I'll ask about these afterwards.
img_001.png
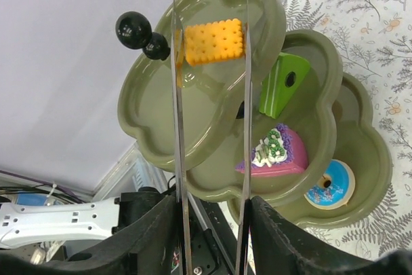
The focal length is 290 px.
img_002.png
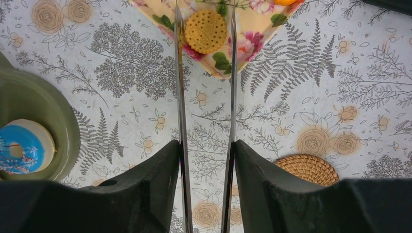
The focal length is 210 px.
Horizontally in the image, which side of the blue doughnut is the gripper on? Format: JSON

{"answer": "right"}

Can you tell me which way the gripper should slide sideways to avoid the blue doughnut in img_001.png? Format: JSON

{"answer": "left"}

